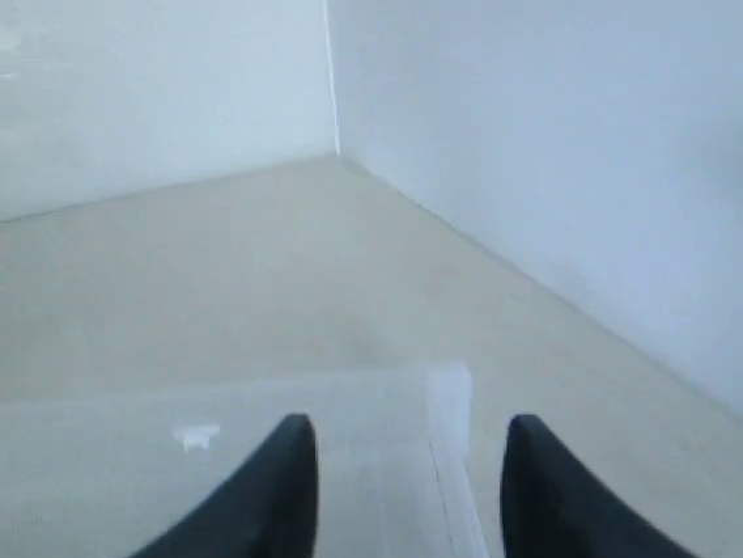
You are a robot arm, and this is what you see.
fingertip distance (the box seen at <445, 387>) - 12.6 in
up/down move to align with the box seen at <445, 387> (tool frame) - down 5.6 in
